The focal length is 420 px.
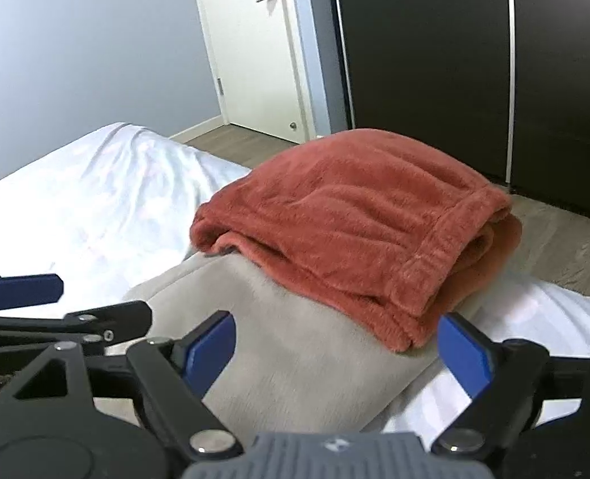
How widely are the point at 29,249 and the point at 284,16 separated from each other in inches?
59.79

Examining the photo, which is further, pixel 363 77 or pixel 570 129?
pixel 363 77

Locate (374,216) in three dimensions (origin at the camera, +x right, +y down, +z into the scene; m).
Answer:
(0.072, -0.021, 0.381)

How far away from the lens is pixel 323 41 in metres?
1.73

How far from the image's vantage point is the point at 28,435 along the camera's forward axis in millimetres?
53

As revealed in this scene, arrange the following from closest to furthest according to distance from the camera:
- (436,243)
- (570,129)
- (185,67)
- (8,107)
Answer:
(436,243)
(570,129)
(8,107)
(185,67)

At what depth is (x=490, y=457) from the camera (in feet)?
0.17

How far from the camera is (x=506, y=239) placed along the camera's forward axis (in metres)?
0.41

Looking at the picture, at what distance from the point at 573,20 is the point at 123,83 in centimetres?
208.8

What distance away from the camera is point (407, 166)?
40.4 centimetres

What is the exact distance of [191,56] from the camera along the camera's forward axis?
7.479 feet

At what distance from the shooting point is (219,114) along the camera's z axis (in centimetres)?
261.8

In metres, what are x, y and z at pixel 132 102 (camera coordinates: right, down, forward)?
(-0.909, -0.734, 2.122)

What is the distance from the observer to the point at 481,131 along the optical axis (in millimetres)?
1406

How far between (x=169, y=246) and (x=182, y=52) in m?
1.95

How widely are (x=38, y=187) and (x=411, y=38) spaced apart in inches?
53.87

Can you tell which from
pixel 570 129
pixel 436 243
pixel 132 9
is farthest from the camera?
pixel 132 9

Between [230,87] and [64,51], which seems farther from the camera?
[230,87]

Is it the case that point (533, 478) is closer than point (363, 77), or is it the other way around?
point (533, 478)

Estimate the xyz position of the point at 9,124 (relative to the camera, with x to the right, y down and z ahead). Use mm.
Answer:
(-1420, -531, 1676)

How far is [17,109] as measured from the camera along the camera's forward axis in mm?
1686

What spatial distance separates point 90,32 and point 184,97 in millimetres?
706

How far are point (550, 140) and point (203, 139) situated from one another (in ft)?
6.56
